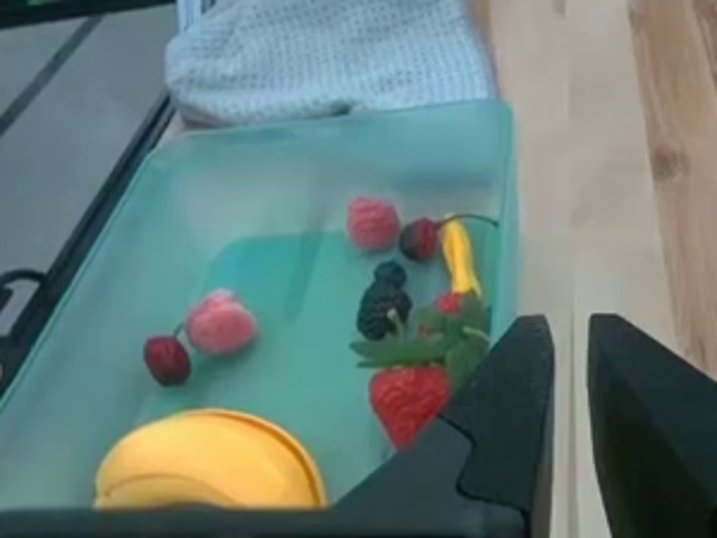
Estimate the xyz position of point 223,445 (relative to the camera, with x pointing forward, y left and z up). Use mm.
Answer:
(319, 50, -68)

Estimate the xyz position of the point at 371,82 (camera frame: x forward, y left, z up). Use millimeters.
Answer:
(493, -10, 119)

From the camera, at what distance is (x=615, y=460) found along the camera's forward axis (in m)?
0.09

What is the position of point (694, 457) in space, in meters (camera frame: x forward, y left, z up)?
(0.067, -0.030, -0.017)

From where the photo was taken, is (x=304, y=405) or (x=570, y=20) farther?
(x=570, y=20)

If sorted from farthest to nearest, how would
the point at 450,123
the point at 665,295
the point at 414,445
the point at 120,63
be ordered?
the point at 120,63
the point at 450,123
the point at 665,295
the point at 414,445

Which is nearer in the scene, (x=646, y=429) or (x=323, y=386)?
(x=646, y=429)

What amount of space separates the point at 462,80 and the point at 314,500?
27.7 centimetres

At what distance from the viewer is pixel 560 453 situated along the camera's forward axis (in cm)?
30.2

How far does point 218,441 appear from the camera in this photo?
322mm

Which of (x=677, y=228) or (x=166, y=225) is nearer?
(x=677, y=228)

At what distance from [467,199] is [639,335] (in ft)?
1.04

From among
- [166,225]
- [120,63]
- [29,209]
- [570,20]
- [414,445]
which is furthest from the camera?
[120,63]

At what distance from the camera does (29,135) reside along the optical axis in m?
2.43

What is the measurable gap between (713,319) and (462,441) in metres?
0.29

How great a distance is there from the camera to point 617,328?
3.77 inches

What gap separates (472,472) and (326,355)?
31.1 centimetres

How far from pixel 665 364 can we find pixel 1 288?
0.41 m

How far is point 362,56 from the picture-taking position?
0.52m

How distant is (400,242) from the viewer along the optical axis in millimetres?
388

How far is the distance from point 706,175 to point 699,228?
40 millimetres

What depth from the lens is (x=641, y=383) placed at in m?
0.08

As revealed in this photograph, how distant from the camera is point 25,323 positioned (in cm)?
43.9
